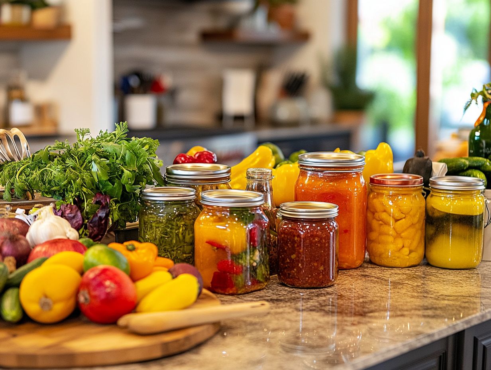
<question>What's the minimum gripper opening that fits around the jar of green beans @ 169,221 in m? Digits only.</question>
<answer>0.08</answer>
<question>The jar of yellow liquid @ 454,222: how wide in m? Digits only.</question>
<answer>0.08</answer>
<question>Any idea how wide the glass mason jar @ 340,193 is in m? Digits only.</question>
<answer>0.10</answer>
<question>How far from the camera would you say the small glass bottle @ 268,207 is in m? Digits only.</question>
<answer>1.31</answer>
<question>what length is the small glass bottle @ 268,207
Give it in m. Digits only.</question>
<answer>0.14</answer>
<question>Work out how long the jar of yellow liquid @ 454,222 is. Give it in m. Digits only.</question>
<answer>0.13</answer>
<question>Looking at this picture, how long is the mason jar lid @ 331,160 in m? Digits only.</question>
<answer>0.09</answer>
